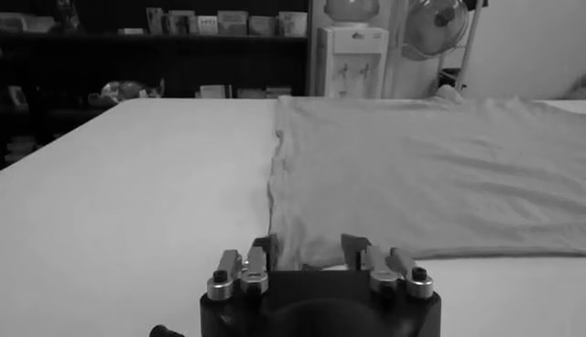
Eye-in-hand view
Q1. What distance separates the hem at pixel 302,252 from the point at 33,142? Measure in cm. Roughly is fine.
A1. 227

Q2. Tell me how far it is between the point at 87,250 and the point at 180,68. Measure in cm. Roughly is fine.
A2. 169

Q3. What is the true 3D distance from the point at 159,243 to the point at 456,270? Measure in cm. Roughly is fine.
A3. 22

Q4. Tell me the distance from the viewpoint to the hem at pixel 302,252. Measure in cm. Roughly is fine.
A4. 23

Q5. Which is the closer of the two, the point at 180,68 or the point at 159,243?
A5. point at 159,243

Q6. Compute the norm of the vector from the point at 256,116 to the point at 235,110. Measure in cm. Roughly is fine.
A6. 5

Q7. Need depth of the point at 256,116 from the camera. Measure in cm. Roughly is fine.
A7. 51

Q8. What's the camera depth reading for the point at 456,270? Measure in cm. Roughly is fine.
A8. 21

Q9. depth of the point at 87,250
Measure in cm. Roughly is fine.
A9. 23

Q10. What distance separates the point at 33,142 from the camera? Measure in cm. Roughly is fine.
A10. 181

